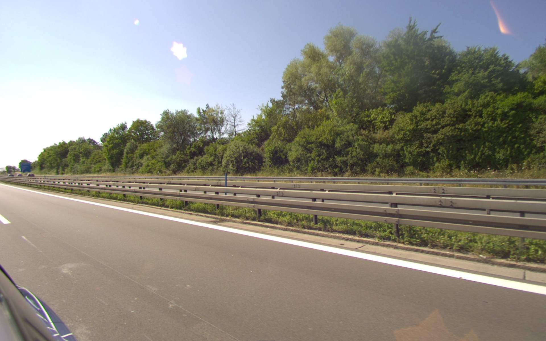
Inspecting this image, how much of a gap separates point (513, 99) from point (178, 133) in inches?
1677

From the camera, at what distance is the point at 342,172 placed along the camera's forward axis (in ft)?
87.9

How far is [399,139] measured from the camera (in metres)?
23.7

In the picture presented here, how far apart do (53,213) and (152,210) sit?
364cm

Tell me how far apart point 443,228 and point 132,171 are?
62479mm

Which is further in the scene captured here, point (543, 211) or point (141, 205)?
point (141, 205)

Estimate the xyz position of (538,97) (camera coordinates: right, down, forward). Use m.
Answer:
(19.30, -5.02, 20.33)

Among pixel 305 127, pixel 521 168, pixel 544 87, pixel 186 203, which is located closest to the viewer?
pixel 186 203

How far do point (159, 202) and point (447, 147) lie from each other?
2025 cm

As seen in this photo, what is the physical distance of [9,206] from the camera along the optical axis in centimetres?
1427

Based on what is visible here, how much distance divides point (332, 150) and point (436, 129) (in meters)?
8.82

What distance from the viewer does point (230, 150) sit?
129ft

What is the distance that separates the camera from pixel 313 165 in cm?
2817

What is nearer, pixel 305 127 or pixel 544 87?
pixel 544 87

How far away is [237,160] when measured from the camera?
35186mm

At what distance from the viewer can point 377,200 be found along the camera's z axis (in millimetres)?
6087

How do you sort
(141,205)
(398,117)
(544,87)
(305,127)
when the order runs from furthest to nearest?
1. (305,127)
2. (398,117)
3. (544,87)
4. (141,205)

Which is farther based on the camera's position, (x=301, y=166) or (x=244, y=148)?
(x=244, y=148)

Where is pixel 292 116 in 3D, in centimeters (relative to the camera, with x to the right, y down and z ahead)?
(284, -606, 3349)

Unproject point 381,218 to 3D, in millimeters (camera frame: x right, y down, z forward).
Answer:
(2288, 966, 5763)

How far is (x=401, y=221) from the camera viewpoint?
5519mm

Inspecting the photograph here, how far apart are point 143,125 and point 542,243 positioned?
72562 mm

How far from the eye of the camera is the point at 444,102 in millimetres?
23305
